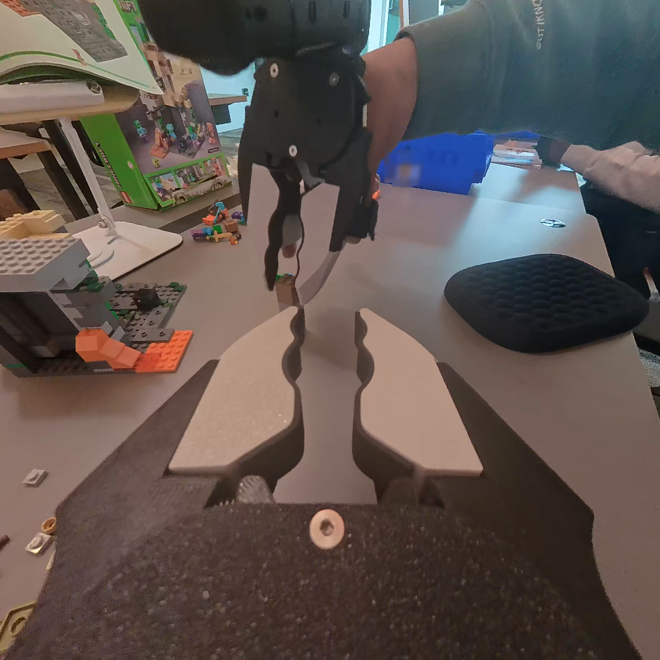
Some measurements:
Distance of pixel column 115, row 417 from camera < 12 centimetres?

no

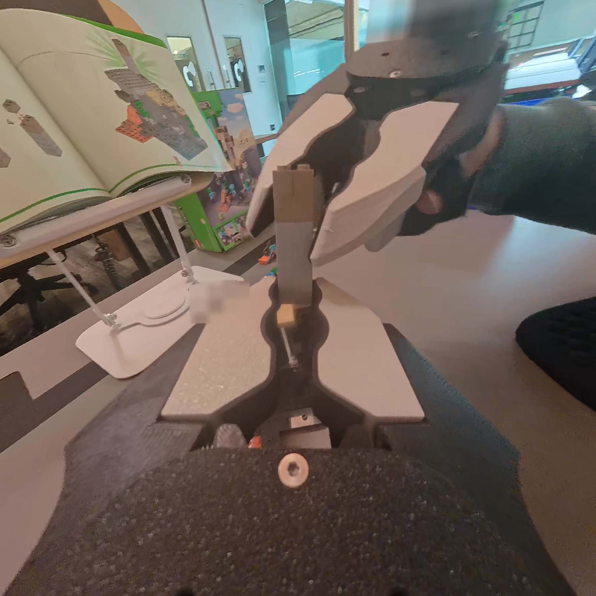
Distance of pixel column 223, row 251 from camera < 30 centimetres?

no

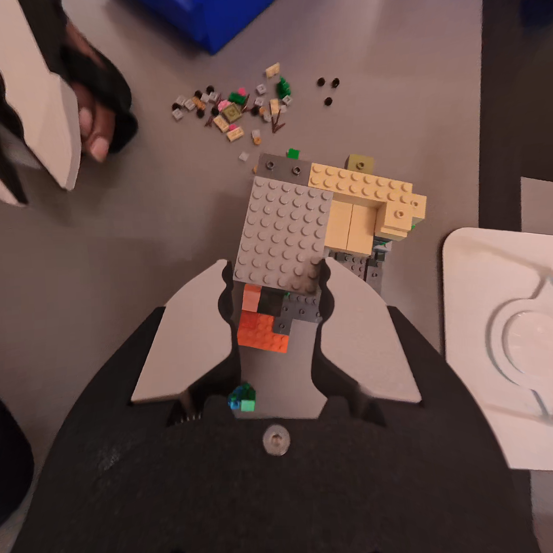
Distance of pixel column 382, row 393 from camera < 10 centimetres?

yes

